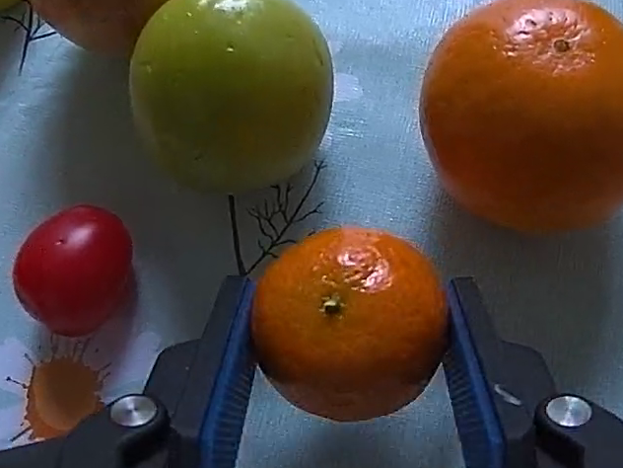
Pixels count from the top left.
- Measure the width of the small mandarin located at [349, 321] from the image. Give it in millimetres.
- About 35 mm.
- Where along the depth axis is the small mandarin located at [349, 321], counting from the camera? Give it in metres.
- About 0.096 m.
